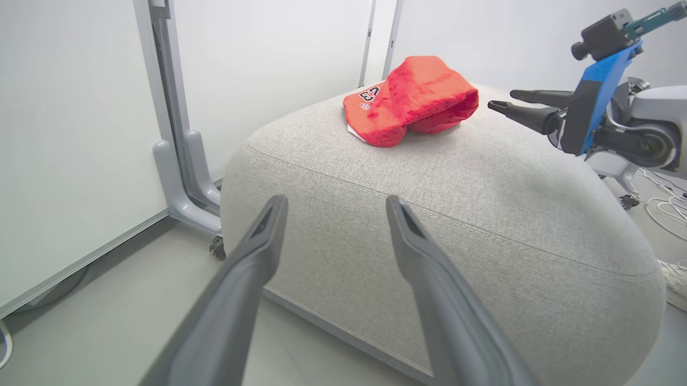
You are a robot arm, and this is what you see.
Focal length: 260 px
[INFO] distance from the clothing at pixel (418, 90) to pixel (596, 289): 26.5 cm
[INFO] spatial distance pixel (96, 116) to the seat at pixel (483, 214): 59.1 cm
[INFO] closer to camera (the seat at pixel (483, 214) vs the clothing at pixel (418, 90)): The seat
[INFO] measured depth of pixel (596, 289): 22.4 cm
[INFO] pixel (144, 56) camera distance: 45.7 cm
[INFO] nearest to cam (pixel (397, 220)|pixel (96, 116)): Pixel (397, 220)
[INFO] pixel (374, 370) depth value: 43.6 cm
